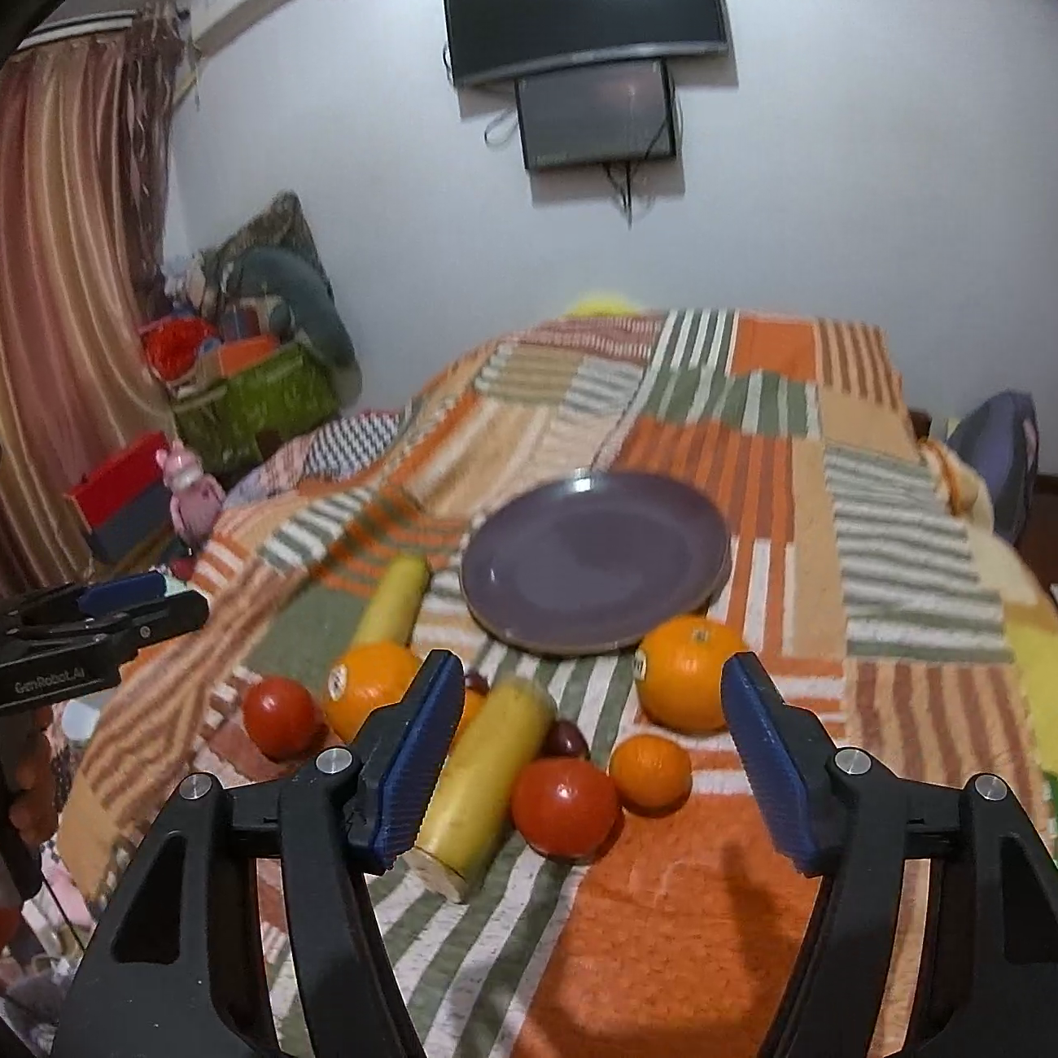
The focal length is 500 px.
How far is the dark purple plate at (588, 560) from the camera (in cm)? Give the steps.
Actual size ≈ 19.0 cm
Opposite edges: (471, 609), (720, 513)
Apparent size = √((720 - 471)² + (609 - 513)²) = 267 px
Distance from the camera = focal length × actual size / apparent size = 500 × 19.0 / 267 = 35.6 cm
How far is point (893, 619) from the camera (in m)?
0.27
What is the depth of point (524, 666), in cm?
29.5
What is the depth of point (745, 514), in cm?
38.7
